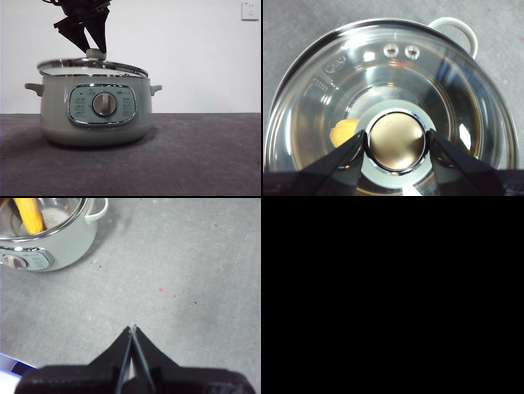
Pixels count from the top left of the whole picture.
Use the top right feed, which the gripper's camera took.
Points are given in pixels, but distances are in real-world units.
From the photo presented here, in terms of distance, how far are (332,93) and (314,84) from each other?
1.27 inches

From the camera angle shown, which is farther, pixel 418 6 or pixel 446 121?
pixel 418 6

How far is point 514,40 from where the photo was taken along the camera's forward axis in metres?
0.37

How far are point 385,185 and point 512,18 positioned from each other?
41.9cm

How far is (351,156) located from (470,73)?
0.547 feet

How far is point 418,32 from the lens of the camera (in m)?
0.21

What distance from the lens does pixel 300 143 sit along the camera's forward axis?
207 mm

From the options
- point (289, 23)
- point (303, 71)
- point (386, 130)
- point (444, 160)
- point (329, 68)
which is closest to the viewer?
point (444, 160)

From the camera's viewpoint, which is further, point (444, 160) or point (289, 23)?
point (289, 23)

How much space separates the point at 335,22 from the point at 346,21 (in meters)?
0.02

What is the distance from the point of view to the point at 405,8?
0.37 metres

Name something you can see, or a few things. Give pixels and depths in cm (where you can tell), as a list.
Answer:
- corn [342,131]: 24.1 cm
- knob [395,141]: 11.7 cm
- glass [386,73]

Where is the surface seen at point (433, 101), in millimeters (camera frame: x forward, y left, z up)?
(280, -56, -5)

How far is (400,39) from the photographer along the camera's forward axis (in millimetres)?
215

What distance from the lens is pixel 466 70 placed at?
213mm

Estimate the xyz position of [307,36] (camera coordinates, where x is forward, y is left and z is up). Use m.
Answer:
(0.348, 0.167, 0.116)

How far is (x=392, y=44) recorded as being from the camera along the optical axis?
22.0 cm

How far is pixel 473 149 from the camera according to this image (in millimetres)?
214
